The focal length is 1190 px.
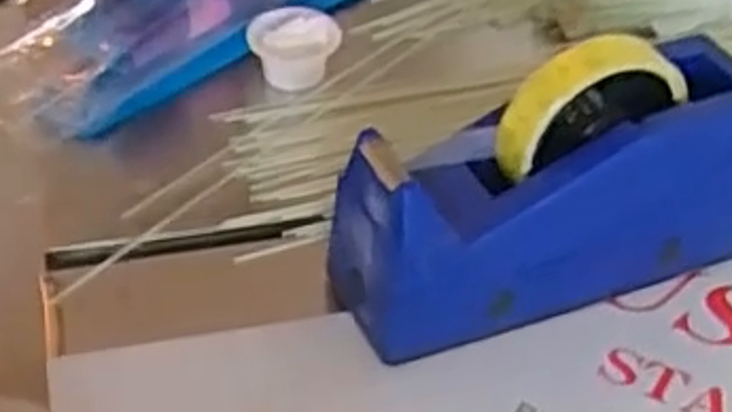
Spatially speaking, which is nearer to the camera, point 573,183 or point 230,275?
point 573,183

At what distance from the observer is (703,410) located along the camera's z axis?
21.51 inches

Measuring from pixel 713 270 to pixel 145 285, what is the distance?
28.1cm

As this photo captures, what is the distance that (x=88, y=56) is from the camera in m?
0.613

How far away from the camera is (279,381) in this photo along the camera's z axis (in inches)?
21.28

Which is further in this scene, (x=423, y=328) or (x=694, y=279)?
(x=694, y=279)

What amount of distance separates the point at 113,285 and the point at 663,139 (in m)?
0.268

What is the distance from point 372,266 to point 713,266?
0.185 meters

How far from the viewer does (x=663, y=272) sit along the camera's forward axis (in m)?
0.590

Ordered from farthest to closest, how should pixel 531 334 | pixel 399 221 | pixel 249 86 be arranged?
pixel 249 86, pixel 531 334, pixel 399 221

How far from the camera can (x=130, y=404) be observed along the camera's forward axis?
1.733ft

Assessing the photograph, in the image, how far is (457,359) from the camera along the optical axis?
557mm

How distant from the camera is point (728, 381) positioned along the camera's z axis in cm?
56.0

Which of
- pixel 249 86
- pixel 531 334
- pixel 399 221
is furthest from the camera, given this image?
pixel 249 86

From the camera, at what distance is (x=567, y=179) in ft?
1.740

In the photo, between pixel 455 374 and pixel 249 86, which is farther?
pixel 249 86

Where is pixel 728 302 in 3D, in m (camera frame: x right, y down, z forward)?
(0.171, 0.045, 0.591)

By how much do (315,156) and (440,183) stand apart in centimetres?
15.3

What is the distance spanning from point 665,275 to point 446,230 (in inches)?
5.11

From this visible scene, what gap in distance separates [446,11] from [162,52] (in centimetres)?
18.9

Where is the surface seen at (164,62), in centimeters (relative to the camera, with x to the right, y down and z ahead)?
(-11.6, -8.2, 67.4)

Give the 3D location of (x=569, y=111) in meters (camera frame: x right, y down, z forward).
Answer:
(0.090, -0.042, 0.543)

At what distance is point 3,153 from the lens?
1.216 meters
